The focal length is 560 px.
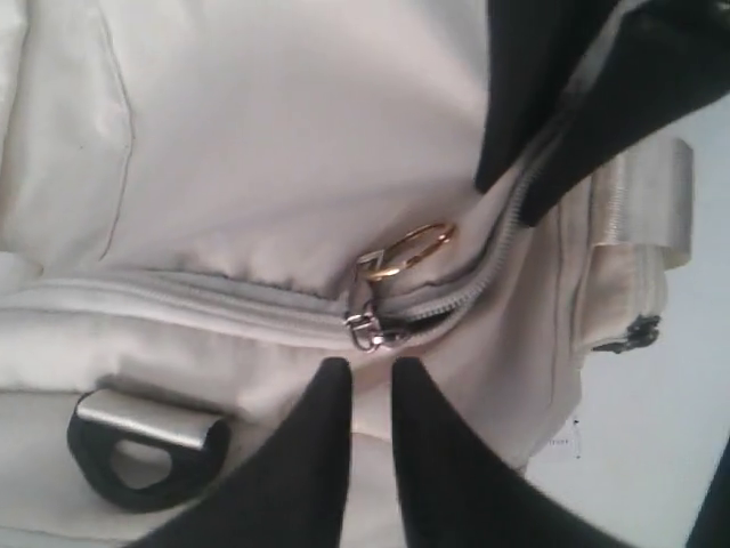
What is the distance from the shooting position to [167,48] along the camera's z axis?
30.5 centimetres

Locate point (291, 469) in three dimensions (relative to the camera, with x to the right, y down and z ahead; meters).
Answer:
(-0.010, 0.030, 0.076)

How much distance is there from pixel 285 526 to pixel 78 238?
283mm

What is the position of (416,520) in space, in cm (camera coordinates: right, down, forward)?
(0.8, 4.0, 8.4)

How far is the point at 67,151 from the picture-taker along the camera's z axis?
31.4 cm

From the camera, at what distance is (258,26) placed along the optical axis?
293 millimetres

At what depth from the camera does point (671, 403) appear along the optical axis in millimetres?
312

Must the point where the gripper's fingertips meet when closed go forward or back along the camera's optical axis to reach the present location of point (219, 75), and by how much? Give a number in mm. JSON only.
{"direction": "forward", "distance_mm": 177}

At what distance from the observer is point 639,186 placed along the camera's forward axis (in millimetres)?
163

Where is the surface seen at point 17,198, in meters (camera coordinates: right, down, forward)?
(-0.190, -0.028, 0.312)

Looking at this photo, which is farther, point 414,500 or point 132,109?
point 132,109

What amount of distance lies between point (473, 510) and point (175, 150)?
0.887 ft

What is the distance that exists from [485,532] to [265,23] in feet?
0.92

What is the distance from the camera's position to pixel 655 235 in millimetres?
161

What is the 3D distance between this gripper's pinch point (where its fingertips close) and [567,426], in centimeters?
23.8

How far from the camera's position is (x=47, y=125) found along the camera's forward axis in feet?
1.04

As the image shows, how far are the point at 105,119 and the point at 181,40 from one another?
0.199 feet

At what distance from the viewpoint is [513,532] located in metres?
0.06

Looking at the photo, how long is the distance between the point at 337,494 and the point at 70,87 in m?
0.31

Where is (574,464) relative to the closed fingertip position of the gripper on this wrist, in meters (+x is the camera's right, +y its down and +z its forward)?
(0.116, 0.087, 0.194)

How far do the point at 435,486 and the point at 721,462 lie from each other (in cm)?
30.6

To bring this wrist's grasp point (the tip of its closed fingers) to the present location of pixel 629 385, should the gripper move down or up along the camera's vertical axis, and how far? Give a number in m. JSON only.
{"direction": "down", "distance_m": 0.044}

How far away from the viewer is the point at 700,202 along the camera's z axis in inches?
12.99

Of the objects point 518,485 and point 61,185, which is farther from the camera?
point 61,185

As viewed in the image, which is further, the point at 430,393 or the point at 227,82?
the point at 227,82
